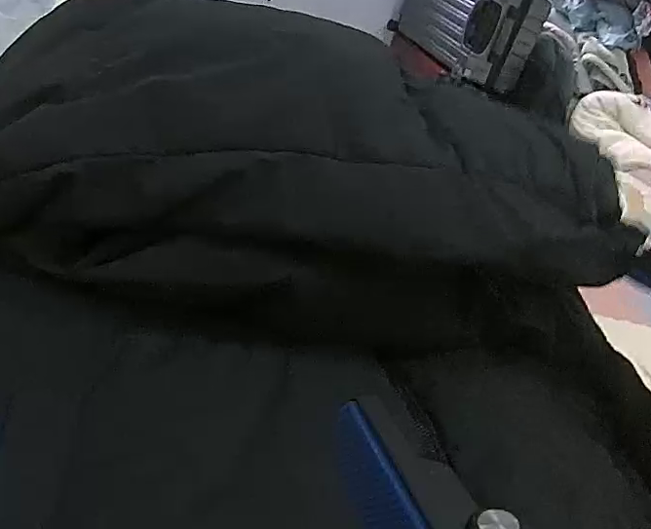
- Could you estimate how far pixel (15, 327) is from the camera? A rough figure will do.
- 242 millimeters or so.
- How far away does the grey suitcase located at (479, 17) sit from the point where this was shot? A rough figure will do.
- Its depth is about 1888 millimeters.
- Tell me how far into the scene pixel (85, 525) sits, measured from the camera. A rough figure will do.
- Roughly 187 millimeters from the viewpoint.
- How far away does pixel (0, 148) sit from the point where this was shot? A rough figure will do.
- About 235 millimeters from the camera.
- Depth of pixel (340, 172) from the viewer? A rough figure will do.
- Estimated at 276 millimeters.
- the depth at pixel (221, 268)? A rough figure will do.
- Maybe 274 millimeters.
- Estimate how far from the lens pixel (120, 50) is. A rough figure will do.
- 271 millimeters.
